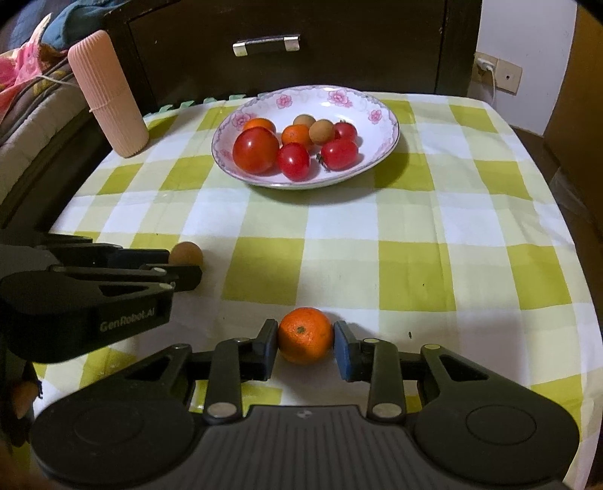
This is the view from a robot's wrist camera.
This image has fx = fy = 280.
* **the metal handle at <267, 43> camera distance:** 0.271 meters
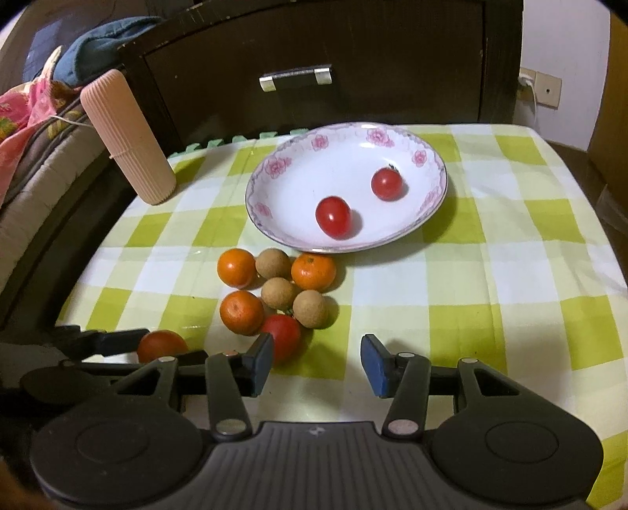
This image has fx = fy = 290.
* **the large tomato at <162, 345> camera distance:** 0.175 meters
